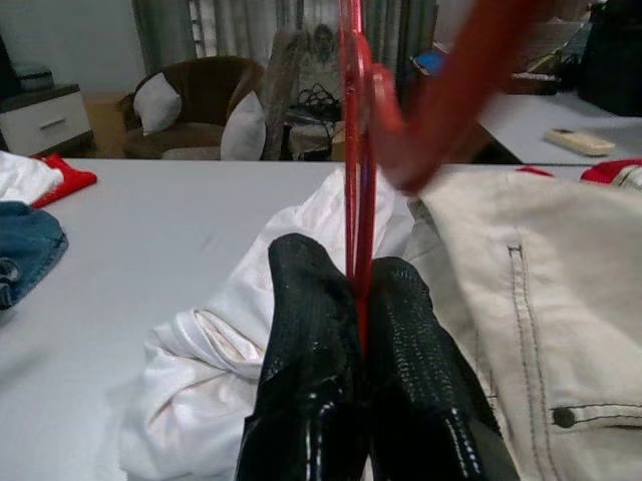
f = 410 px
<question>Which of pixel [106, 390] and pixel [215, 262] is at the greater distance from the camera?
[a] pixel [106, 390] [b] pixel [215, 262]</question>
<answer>[b]</answer>
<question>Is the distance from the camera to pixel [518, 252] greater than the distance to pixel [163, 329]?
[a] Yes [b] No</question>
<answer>[b]</answer>
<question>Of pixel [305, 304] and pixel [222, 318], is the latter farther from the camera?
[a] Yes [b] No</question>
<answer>[a]</answer>
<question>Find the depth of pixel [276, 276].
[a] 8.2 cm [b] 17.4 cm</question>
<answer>[a]</answer>
